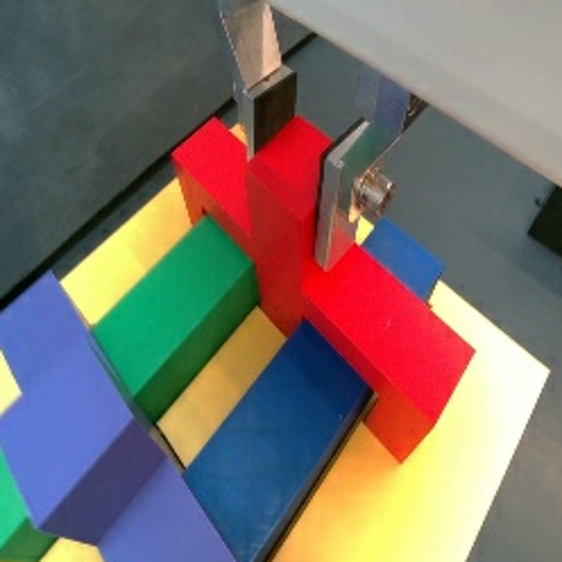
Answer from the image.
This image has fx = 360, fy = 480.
In terms of distance from the camera, by what margin does the spot at [230, 112] exceed the spot at [130, 177]? Answer: 5.1 centimeters
Does the spot at [121, 28] sit beyond the 13 centimeters mark from the camera? Answer: yes
What's the distance to the spot at [338, 116] from the camera position? Answer: 35.4 centimeters
please estimate depth for the spot at [381, 517] Answer: 15.3 centimeters
